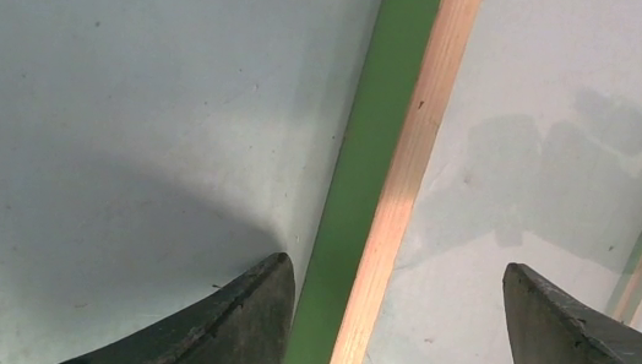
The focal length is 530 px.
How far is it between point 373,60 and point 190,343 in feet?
0.28

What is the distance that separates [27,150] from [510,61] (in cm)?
14.7

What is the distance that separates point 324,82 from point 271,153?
23mm

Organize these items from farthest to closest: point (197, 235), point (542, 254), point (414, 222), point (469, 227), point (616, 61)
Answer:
point (542, 254) → point (616, 61) → point (469, 227) → point (414, 222) → point (197, 235)

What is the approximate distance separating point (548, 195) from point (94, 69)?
0.20 metres

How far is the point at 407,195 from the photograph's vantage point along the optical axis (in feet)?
0.49

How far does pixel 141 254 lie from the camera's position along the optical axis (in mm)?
125

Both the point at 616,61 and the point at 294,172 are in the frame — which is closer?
the point at 294,172

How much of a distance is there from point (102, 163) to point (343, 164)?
0.06 metres

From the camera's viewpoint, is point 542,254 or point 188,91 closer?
point 188,91

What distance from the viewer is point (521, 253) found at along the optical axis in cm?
24.6

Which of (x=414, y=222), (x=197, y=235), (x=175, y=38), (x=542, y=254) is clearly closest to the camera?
(x=175, y=38)

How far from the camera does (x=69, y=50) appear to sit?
10.2cm

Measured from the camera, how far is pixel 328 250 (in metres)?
0.15

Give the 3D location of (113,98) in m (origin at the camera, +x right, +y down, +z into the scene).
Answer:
(-0.039, -0.016, 0.109)

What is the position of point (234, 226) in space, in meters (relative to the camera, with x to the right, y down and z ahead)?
(-0.021, 0.011, 0.138)

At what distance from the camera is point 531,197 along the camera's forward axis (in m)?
0.23

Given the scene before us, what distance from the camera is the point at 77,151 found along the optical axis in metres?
0.11

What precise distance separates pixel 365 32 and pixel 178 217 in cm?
6.6

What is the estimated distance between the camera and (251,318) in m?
0.12

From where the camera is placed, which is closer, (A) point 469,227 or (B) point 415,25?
(B) point 415,25

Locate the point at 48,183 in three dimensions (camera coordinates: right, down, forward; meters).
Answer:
(-0.051, 0.000, 0.108)

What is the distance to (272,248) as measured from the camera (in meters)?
0.15
